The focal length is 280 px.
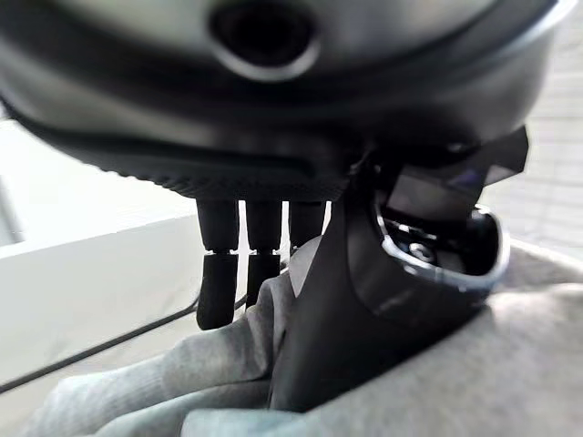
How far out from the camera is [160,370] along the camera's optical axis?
0.091 meters

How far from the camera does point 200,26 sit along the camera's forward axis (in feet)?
0.133

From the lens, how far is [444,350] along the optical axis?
0.055m

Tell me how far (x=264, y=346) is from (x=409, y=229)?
0.063 metres

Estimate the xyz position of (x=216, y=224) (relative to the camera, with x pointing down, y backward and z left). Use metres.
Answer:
(-0.002, -0.137, 0.044)

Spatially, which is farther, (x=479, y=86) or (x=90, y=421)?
(x=90, y=421)

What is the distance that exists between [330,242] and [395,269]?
0.81 inches

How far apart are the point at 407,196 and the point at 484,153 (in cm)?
1.9

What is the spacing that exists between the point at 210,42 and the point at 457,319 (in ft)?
0.223

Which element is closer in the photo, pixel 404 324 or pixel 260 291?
pixel 404 324

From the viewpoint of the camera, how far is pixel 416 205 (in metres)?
0.063

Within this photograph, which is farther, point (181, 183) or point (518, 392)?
point (181, 183)

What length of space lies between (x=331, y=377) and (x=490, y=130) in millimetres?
68

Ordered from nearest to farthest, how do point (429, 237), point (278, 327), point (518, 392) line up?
point (518, 392) → point (429, 237) → point (278, 327)

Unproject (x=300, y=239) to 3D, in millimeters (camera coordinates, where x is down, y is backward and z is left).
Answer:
(5, -137, 2)

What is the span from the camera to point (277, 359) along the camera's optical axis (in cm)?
8.9

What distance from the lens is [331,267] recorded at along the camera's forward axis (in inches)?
2.66

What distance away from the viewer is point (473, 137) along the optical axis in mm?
58

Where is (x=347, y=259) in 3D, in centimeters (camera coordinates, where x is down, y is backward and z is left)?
(0.7, -6.2, -1.0)

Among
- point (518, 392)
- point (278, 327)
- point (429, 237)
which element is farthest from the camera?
point (278, 327)

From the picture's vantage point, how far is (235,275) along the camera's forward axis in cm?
15.1

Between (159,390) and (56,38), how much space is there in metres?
0.093

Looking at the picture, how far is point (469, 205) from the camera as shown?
0.062m
